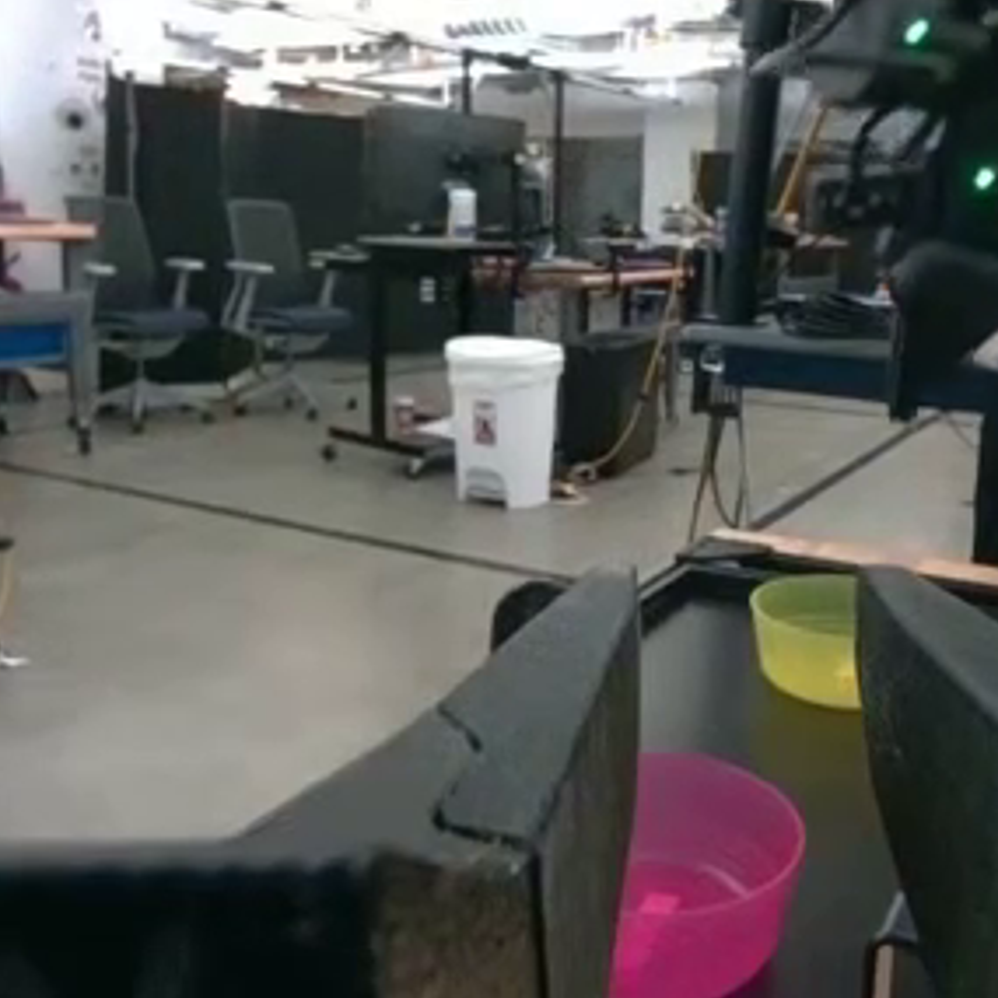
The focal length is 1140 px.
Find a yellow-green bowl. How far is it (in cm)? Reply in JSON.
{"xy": [803, 607], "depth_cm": 73.1}
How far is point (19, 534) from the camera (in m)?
3.727
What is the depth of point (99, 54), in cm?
543.2
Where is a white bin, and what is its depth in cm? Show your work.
Pixel: (502, 365)
Edge pixels: (453, 421), (555, 421)
Apparent size = 555 - 453 = 102 px
Real size ≈ 38.0 cm
Distance = focal length * real size / apparent size = 1140 * 38.0 / 102 = 424.7 cm
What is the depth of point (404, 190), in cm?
491.7
